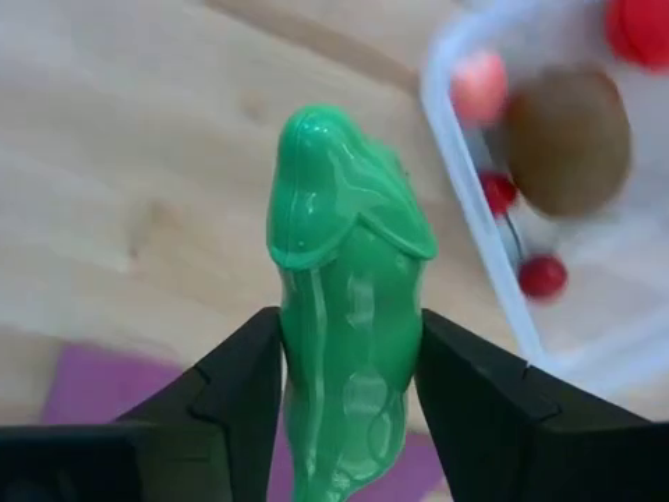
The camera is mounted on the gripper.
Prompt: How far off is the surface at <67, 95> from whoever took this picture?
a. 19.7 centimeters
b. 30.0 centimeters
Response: a

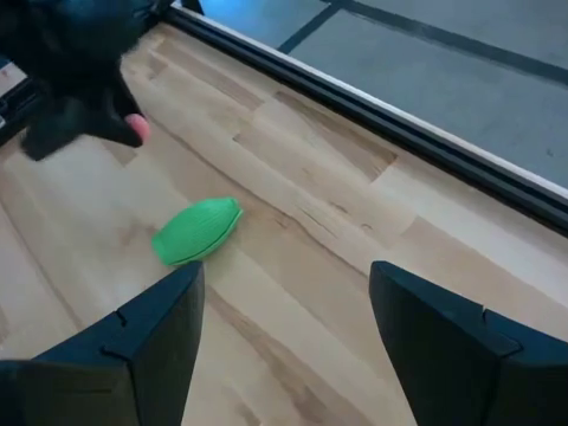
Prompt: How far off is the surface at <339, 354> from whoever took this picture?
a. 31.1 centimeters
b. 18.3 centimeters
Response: a

